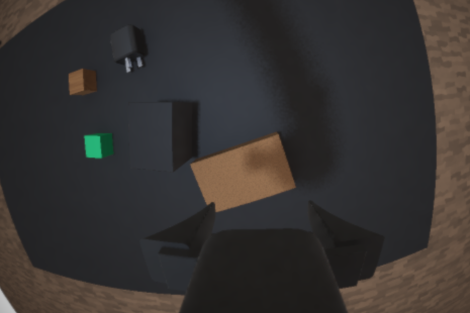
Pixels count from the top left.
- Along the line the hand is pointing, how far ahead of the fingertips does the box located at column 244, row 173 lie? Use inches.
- 6.3 inches.
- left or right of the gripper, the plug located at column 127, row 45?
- Left.
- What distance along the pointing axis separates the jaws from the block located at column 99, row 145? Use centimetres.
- 15.8 centimetres.
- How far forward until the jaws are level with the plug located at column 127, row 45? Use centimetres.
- 16.1 centimetres.
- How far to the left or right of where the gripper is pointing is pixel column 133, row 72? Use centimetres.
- Left 20.0 centimetres.
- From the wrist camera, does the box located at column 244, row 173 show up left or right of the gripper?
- Left.
